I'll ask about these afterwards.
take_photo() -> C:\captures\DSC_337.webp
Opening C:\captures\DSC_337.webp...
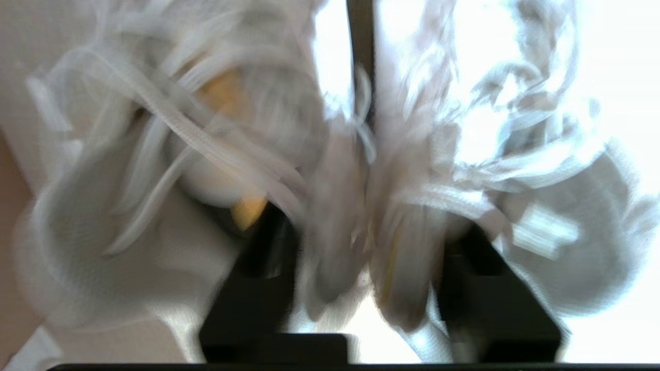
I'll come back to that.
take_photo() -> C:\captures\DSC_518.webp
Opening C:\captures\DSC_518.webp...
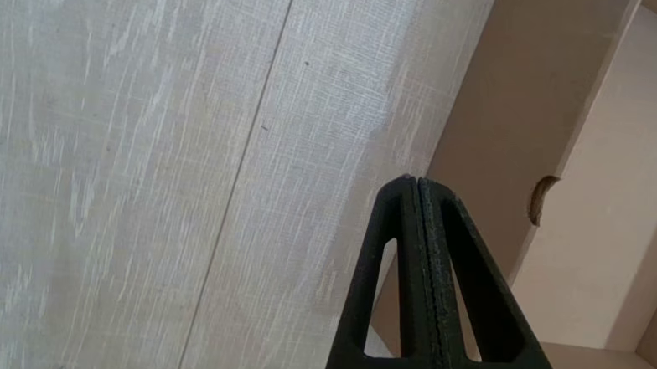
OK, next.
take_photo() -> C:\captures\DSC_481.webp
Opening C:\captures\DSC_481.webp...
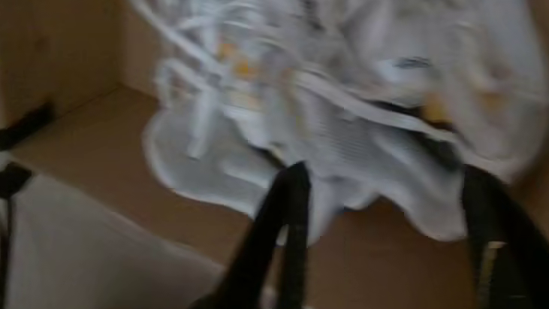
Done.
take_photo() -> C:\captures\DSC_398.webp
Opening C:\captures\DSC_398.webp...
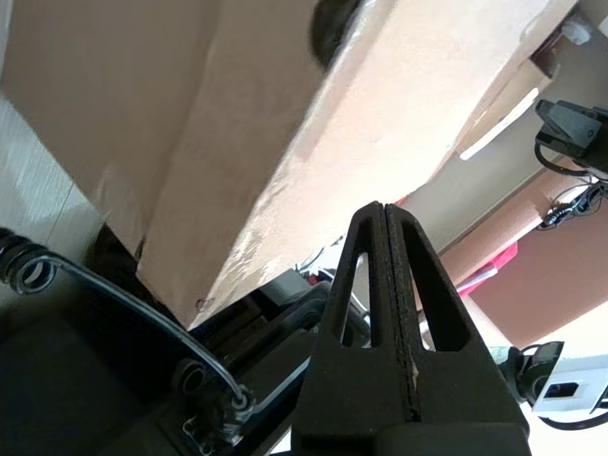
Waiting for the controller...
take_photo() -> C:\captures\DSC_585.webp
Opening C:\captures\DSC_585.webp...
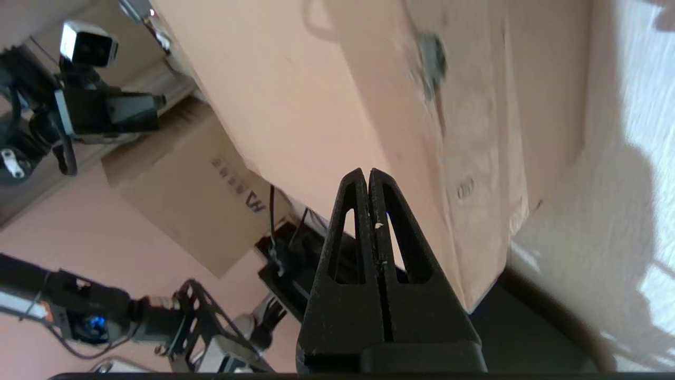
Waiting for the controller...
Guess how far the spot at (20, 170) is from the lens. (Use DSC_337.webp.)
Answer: about 21.2 cm
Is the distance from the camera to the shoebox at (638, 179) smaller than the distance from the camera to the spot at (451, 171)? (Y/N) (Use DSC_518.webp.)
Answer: N
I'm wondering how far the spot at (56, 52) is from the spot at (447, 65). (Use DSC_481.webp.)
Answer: about 25.7 cm
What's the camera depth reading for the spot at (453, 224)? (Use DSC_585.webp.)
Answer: about 16.0 cm
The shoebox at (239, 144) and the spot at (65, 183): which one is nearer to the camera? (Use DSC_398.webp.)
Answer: the shoebox at (239, 144)
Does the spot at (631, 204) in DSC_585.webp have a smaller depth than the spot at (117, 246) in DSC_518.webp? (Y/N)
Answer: Y
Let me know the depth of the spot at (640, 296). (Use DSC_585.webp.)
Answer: about 34.3 cm
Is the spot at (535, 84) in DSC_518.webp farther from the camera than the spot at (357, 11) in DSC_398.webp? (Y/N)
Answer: Y
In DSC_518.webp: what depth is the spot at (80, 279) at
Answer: about 36.1 cm
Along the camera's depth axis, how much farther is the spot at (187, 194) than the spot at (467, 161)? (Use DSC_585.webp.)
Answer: about 93.1 cm
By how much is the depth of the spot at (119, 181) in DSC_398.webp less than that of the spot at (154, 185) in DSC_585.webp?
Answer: 80.0 cm
